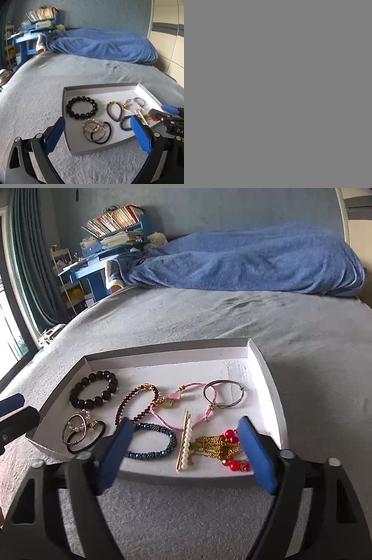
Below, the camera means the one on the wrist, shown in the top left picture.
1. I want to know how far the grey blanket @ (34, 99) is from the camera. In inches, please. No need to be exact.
Depth: 10 in.
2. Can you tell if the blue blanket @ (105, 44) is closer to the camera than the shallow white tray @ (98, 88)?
no
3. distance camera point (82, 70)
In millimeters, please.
Point (82, 70) sits about 467 mm away.
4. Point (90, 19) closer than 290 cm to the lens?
yes
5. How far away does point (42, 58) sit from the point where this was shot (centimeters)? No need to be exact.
Approximately 56 cm.
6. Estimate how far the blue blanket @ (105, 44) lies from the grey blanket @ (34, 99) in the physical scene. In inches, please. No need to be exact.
The distance is about 33 in.
